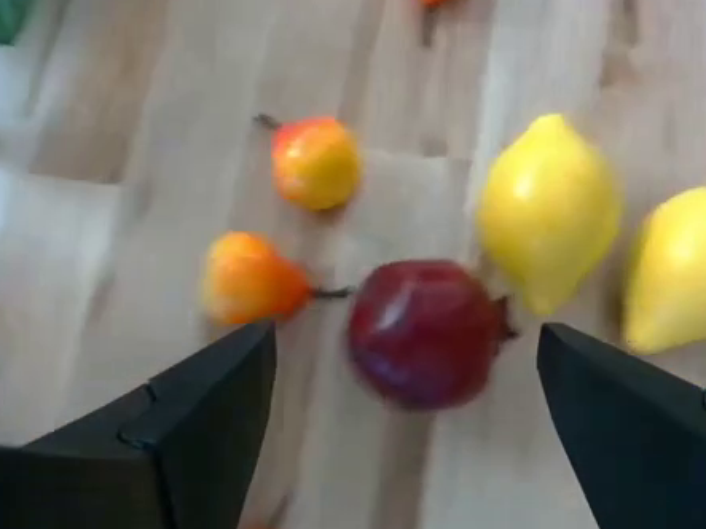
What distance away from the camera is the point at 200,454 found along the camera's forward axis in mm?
68

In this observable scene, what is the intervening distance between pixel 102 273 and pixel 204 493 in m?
0.147

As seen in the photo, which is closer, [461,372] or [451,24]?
[461,372]

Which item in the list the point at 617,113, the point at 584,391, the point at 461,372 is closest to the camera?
the point at 584,391

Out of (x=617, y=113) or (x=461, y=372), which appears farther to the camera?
(x=617, y=113)

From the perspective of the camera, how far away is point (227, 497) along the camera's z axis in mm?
79

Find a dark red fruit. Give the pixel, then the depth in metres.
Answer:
[427, 332], 0.134 metres

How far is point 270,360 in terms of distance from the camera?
0.323ft

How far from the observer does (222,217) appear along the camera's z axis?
0.195m

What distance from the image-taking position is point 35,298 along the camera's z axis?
0.194m

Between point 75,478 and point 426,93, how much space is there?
184 millimetres

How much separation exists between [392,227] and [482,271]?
3.6cm

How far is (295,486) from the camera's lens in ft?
0.577

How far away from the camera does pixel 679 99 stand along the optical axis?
0.631ft

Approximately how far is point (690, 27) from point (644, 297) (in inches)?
4.71

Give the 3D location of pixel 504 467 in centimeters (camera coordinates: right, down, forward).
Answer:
(5.1, 6.9, 17.3)

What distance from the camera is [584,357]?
8.7 centimetres

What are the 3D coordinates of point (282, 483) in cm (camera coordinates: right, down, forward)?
(-2.4, 7.5, 17.6)
